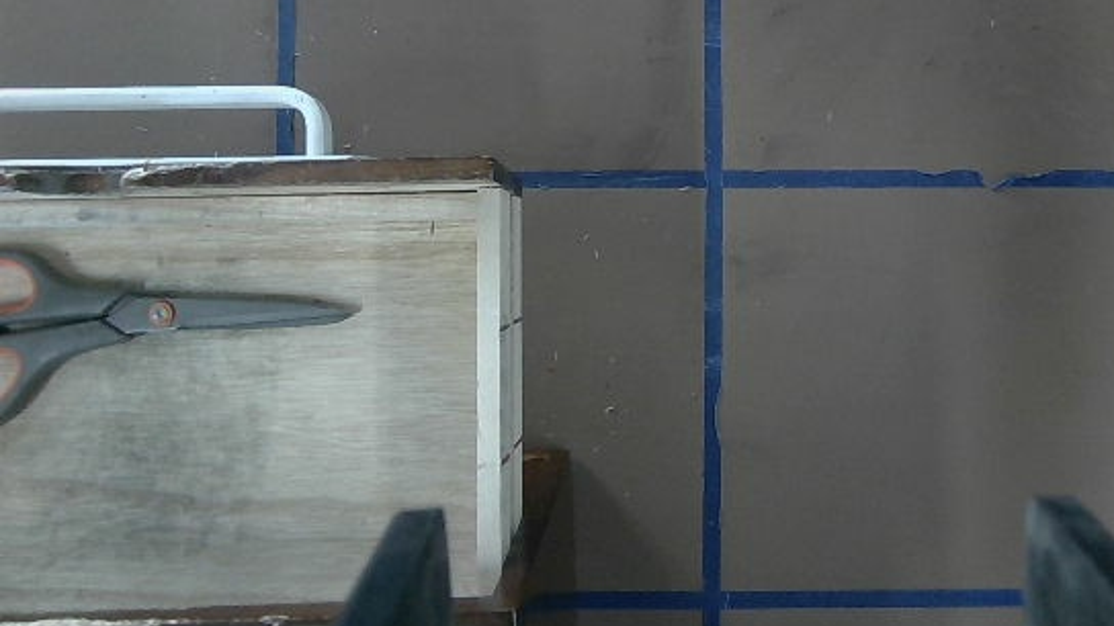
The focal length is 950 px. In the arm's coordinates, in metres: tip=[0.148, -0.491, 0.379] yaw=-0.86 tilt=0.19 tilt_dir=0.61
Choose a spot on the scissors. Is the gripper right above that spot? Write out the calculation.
Scissors: at (56, 318)
Where the gripper would land: (677, 339)
Error right in the image ≈ -0.271 m
Error up in the image ≈ 0.027 m
Image right, in the arm's axes = (cos(yaw), sin(yaw)) = (cos(-0.86), sin(-0.86)) = (0.652, -0.758)
Image up, in the arm's axes = (-sin(yaw), cos(yaw)) = (0.758, 0.652)
Move = error right * image right + error up * image up = -0.271 * (0.652, -0.758) + 0.027 * (0.758, 0.652) = (-0.156, 0.223) m
Target = tip + move = (0.148, -0.491) + (-0.156, 0.223) = (-0.008, -0.268) m
Distance to move = sqrt((-0.156)^2 + 0.223^2) = 0.272 m
Lined up (within 0.02 m)? 0.272 >= 0.02, so no
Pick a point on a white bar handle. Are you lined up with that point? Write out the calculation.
White bar handle: at (175, 97)
Where the gripper would land: (677, 339)
Error right in the image ≈ -0.208 m
Error up in the image ≈ 0.117 m
Image right, in the arm's axes = (cos(yaw), sin(yaw)) = (cos(-0.86), sin(-0.86)) = (0.652, -0.758)
Image up, in the arm's axes = (-sin(yaw), cos(yaw)) = (0.758, 0.652)
Move = error right * image right + error up * image up = -0.208 * (0.652, -0.758) + 0.117 * (0.758, 0.652) = (-0.047, 0.234) m
Target = tip + move = (0.148, -0.491) + (-0.047, 0.234) = (0.101, -0.257) m
Distance to move = sqrt((-0.047)^2 + 0.234^2) = 0.239 m
Lined up (within 0.02 m)? 0.239 >= 0.02, so no
